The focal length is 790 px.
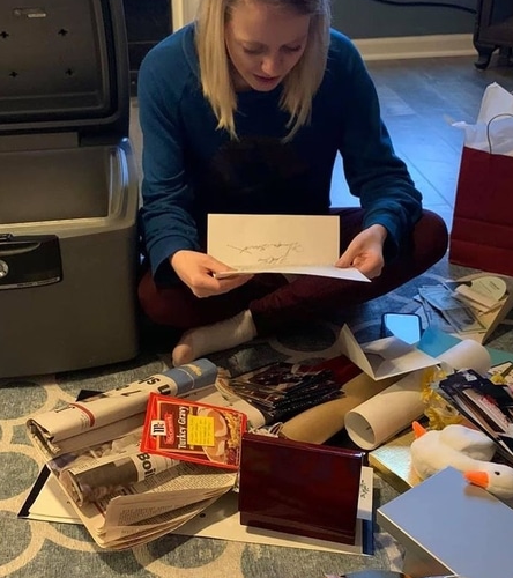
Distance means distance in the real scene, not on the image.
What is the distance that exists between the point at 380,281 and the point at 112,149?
1.69ft

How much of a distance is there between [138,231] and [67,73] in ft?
1.08

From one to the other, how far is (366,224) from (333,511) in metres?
0.48

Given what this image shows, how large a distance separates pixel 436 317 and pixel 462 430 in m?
0.42

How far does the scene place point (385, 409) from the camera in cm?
114

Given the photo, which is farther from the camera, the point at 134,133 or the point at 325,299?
the point at 134,133

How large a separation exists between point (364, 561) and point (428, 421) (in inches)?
10.2

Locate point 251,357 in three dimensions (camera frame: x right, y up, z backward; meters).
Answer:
(-0.01, -0.12, -1.36)

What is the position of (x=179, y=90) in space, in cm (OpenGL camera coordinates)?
(-12, 31, -123)

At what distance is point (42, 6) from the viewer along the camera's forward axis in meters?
1.21

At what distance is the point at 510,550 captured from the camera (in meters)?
0.91

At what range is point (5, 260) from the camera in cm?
112

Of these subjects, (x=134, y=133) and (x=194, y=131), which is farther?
(x=134, y=133)

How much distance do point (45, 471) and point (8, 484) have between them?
5 centimetres

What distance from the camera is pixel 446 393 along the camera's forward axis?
1138 millimetres

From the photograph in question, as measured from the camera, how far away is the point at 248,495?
39.1 inches

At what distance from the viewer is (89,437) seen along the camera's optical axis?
1.07m

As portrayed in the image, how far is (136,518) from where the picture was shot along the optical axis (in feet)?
3.20

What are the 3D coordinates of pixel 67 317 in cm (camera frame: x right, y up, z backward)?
(-29, -4, -120)

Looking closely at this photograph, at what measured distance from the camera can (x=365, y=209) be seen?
135 centimetres
